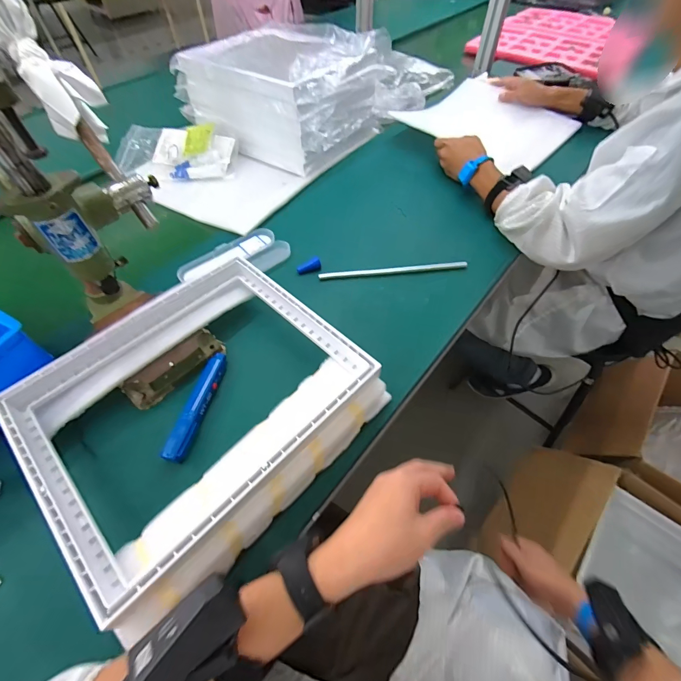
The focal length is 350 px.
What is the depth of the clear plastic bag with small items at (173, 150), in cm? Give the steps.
Opposite edges: (116, 152), (234, 155)
Real span parallel to the image plane ≈ 25.4 cm
Span in pixels = √((234 − 116)² + (155 − 152)²) = 118 px
Depth = focal length × real span ÷ span in pixels = 350 × 25.4 ÷ 118 = 75.3 cm
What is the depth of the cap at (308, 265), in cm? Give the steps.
Opposite edges: (296, 270), (321, 262)
Real span parallel to the image plane ≈ 4.2 cm
Span in pixels = √((321 − 296)² + (270 − 262)²) = 26 px
Depth = focal length × real span ÷ span in pixels = 350 × 4.2 ÷ 26 = 56.5 cm
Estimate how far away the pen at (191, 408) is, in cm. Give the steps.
Opposite edges: (224, 352), (170, 461)
Real span parallel to the image plane ≈ 15.2 cm
Span in pixels = √((224 − 170)² + (461 − 352)²) = 122 px
Depth = focal length × real span ÷ span in pixels = 350 × 15.2 ÷ 122 = 43.6 cm
